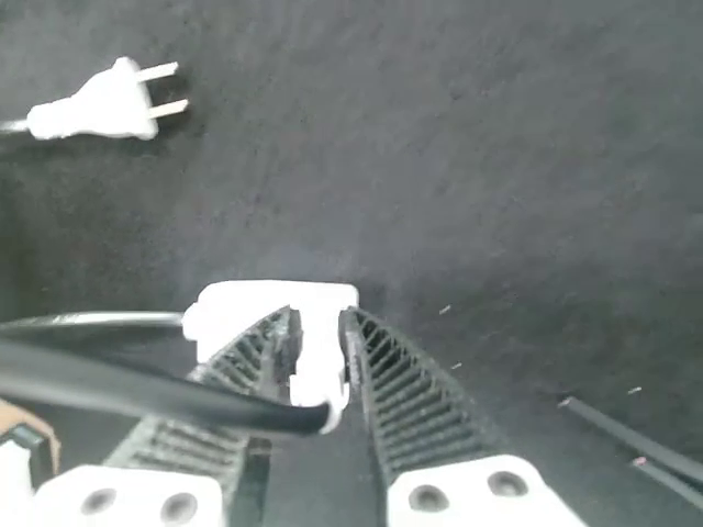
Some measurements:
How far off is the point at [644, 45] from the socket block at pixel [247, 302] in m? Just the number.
0.149
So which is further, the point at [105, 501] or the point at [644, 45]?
point at [644, 45]
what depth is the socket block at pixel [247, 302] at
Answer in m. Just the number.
0.166
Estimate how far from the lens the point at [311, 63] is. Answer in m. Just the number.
0.168
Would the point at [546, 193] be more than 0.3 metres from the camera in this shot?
nope
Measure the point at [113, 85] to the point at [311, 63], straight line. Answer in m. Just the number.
0.065
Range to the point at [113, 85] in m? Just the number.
0.164
